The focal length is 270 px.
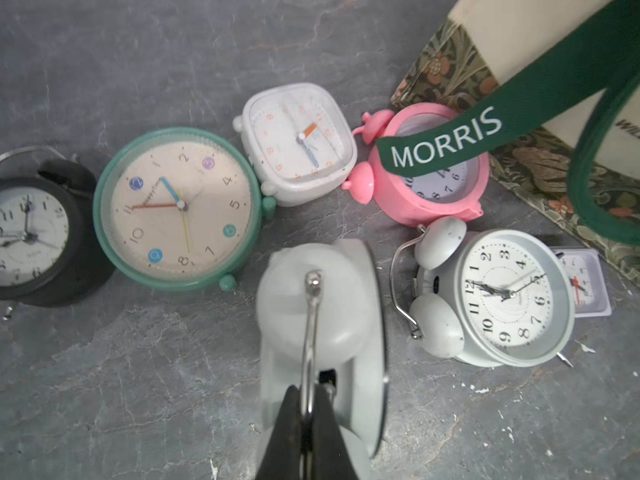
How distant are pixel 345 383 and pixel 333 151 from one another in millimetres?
181

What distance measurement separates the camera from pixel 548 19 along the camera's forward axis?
0.579 ft

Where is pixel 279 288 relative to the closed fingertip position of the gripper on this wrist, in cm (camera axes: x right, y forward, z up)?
(-1.2, 1.1, 3.3)

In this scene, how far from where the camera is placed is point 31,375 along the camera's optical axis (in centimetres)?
19.3

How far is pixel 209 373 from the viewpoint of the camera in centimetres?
21.6

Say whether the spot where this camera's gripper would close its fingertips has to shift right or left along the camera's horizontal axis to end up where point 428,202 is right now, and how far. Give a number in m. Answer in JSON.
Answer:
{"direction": "right", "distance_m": 0.098}

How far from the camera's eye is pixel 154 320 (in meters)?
0.216

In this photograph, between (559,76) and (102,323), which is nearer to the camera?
(559,76)

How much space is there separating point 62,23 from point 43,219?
0.209 metres

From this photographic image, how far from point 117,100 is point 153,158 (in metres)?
0.092

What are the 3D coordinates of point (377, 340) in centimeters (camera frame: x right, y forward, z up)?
(2.4, 11.4, -3.9)

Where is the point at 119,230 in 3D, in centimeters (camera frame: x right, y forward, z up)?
(-15.5, 19.8, 0.7)

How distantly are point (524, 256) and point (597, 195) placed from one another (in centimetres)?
9.5

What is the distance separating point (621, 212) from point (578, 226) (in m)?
0.043

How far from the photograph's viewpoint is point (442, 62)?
244 mm

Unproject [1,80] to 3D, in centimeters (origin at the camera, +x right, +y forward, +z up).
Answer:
(-29.4, 23.4, 13.8)

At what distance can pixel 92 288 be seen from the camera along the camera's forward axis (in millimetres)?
206

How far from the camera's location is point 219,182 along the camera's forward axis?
0.220 metres

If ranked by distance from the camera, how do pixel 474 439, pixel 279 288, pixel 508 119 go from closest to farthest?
pixel 279 288
pixel 508 119
pixel 474 439

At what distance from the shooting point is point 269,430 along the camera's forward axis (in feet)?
0.379

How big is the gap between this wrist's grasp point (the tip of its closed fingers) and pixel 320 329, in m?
0.021

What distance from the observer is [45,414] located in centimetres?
19.0

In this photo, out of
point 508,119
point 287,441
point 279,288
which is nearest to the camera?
point 287,441

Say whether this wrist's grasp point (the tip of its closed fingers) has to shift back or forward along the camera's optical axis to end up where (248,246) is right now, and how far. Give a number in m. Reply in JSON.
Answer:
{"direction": "forward", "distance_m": 0.117}

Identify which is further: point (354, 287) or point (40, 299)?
point (40, 299)

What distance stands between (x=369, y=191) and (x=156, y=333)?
0.218m
